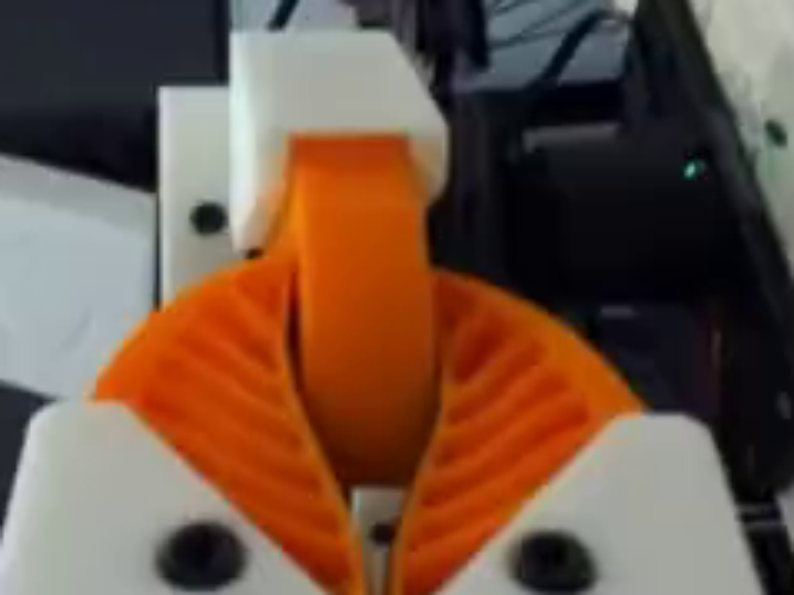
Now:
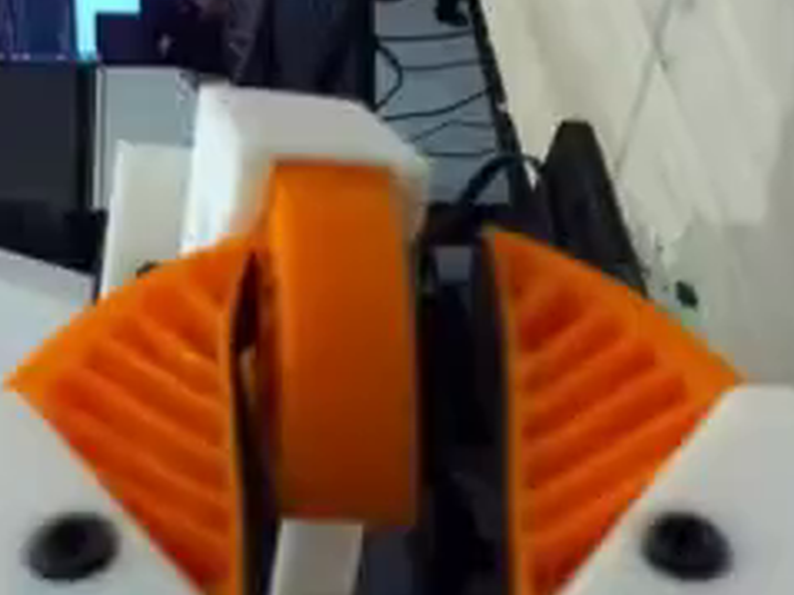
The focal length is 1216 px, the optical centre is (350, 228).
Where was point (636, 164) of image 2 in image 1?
[723, 3]
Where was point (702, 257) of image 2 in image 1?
[789, 94]
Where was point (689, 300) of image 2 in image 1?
[778, 139]
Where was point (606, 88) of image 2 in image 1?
out of view
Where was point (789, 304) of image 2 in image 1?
out of view
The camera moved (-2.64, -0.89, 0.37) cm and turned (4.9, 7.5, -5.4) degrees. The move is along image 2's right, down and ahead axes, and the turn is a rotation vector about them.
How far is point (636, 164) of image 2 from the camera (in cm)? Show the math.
In image 1: (723, 3)
Lens distortion: small
With the camera's turn undone = (723, 3) rotated by (-4.9, -7.5, 5.4) degrees = (565, 142)
Shift in x = 565 - 636 = -71 px
Pixels from centre = 565 - 350 = 215 px
Depth = (focal length × move right - pixels from centre × move ahead) / shift = (1216 × (-2.64) - 215 × 0.37) / (-71) = (-3210.24 - 79.55) / (-71) = -3289.79 / (-71) = 46.3 cm
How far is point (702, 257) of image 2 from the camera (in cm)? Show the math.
In image 1: (789, 94)
Lens distortion: small
With the camera's turn undone = (789, 94) rotated by (-4.9, -7.5, 5.4) degrees = (620, 234)
Shift in x = 620 - 702 = -82 px
Pixels from centre = 620 - 350 = 270 px
Depth = (focal length × move right - pixels from centre × move ahead) / shift = (1216 × (-2.64) - 270 × 0.37) / (-82) = (-3210.24 - 99.9) / (-82) = -3310.14 / (-82) = 40.4 cm
